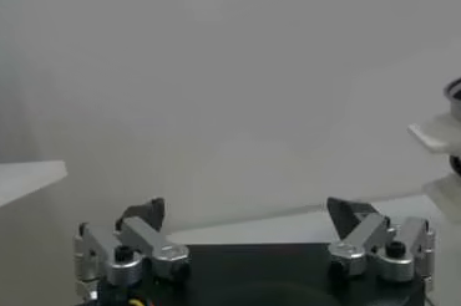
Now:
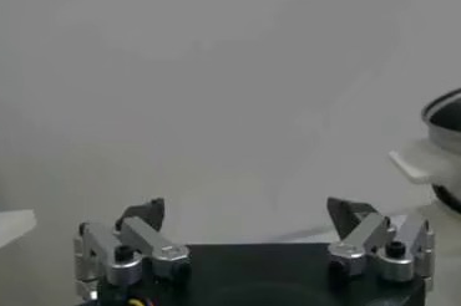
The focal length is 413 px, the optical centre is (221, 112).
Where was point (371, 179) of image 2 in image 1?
[391, 158]
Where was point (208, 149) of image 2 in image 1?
[232, 119]
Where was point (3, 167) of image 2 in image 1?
[35, 124]
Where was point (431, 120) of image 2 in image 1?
[454, 95]
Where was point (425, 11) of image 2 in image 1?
out of view
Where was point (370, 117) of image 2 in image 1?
[394, 97]
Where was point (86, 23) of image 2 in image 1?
out of view
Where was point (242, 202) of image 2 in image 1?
[261, 172]
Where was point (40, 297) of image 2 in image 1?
[64, 249]
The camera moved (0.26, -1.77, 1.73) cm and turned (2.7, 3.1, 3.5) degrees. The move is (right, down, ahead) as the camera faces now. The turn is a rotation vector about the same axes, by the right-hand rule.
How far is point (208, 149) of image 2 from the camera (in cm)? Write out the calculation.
In image 1: (232, 119)
Lens distortion: small
With the camera's turn undone = (232, 119) rotated by (-2.7, -3.1, -3.5) degrees = (211, 138)
Disparity in y = 138 - 149 = -11 px
Pixels from centre = 138 - 112 = 26 px
Depth = (focal length * move down - pixels from centre * move ahead) / disparity = (413 * (-1.77) - 26 * 1.73) / (-11) = (-731.01 - 44.98) / (-11) = -775.99 / (-11) = 70.5 cm
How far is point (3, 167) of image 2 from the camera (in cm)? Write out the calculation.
In image 1: (35, 124)
Lens distortion: small
With the camera's turn undone = (35, 124) rotated by (-2.7, -3.1, -3.5) degrees = (9, 156)
Disparity in y = 156 - 167 = -11 px
Pixels from centre = 156 - 112 = 44 px
Depth = (focal length * move down - pixels from centre * move ahead) / disparity = (413 * (-1.77) - 44 * 1.73) / (-11) = (-731.01 - 76.12) / (-11) = -807.13 / (-11) = 73.4 cm
